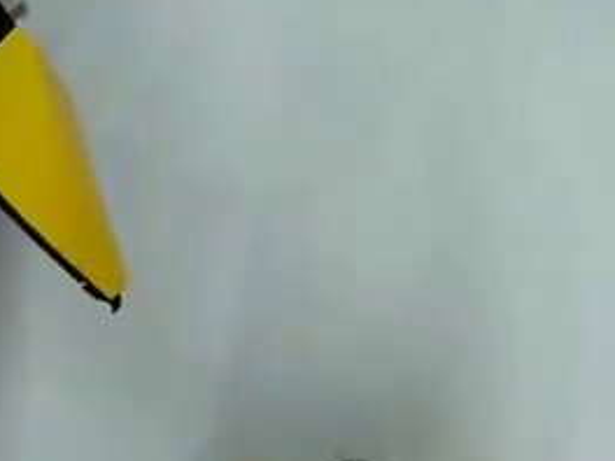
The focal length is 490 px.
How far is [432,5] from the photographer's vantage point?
197 mm

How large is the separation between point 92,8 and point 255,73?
10.5 cm

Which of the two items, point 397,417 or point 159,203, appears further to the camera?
point 159,203

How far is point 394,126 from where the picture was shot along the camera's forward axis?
17.2cm

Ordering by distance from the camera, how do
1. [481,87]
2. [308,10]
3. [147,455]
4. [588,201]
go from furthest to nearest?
[308,10] > [481,87] > [588,201] > [147,455]

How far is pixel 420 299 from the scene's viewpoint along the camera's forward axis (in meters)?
0.147

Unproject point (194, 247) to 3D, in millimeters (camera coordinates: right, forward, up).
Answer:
(-37, 159, -5)

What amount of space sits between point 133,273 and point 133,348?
0.082 ft

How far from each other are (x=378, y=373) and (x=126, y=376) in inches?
3.09

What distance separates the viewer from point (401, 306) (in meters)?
0.147

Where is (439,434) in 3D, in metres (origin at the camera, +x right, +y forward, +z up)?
(0.038, 0.131, -0.059)

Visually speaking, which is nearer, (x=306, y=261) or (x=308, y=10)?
(x=306, y=261)

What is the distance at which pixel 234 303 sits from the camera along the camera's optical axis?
5.94 inches

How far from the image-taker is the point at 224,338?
14.6 centimetres

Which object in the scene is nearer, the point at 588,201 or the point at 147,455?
the point at 147,455

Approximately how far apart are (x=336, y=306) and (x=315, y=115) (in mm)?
71

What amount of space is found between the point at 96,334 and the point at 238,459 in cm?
6.2

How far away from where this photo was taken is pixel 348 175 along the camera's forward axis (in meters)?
0.165

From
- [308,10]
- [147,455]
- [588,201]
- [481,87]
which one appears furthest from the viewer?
[308,10]

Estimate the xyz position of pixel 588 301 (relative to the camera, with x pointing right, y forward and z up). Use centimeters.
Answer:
(9.2, 14.3, -2.2)

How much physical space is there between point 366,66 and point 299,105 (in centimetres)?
3.2

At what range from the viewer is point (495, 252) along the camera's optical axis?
0.498 feet

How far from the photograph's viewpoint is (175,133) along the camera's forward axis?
178 mm
